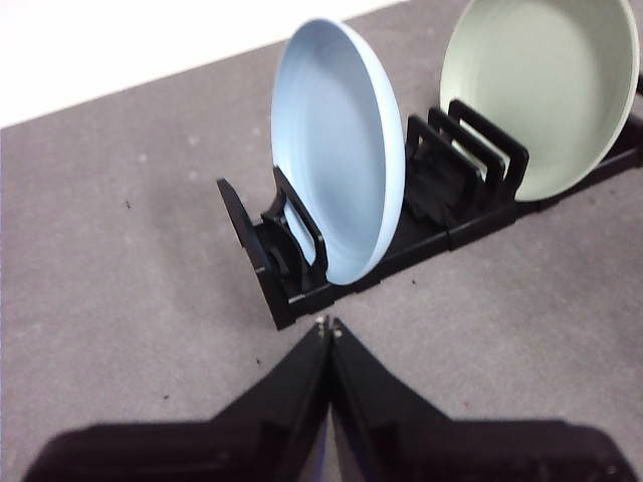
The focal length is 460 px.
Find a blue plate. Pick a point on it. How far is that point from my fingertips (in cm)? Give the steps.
Where the fingertips would meet: at (332, 351), depth ≈ 12.3 cm
Blue plate: at (342, 191), depth ≈ 38.3 cm
Ahead = object depth - fingertip depth = 38.3 - 12.3 = 26.0 cm
Right of the fingertips ≈ 1.0 cm
Down from the fingertips ≈ -7.2 cm
Distance = √(ahead² + right² + down²) = √(26.0² + 1.0² + (-7.2)²) = 27.0 cm
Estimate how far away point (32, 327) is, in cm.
40.6
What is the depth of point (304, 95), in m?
0.398
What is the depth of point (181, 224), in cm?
47.4
